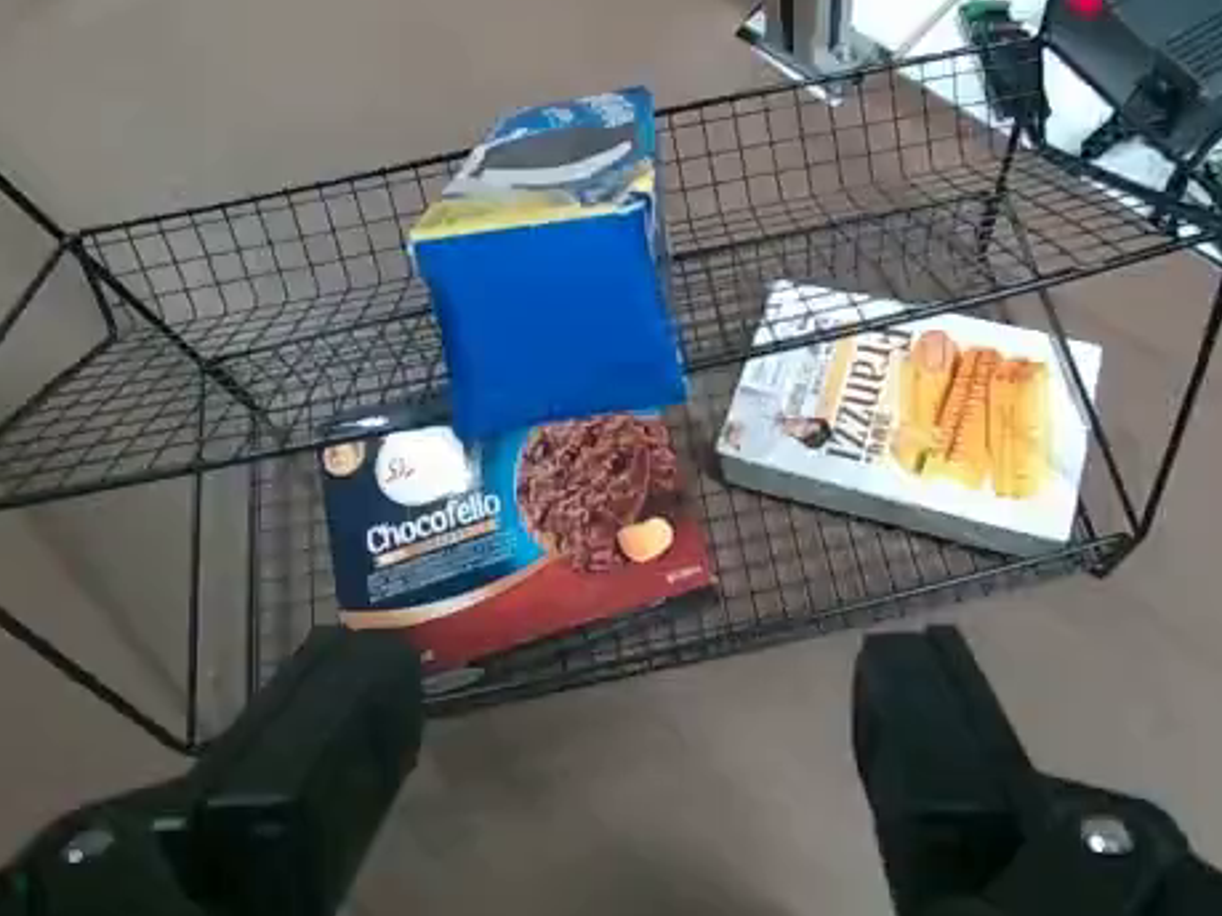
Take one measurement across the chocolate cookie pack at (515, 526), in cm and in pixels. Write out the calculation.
Physical size ≈ 15.3 cm
Opposite edges: (334, 550), (685, 505)
Apparent size = √((685 - 334)² + (550 - 505)²) = 354 px
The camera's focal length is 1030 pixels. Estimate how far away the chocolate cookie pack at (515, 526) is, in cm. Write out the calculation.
Distance from the camera = focal length × physical size / apparent size = 1030 × 15.3 / 354 = 44.5 cm
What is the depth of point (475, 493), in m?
0.45
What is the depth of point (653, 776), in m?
0.45
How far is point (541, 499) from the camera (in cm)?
44.8
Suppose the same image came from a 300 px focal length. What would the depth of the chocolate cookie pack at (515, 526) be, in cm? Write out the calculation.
Distance from the camera = focal length × physical size / apparent size = 300 × 15.3 / 354 = 13.0 cm
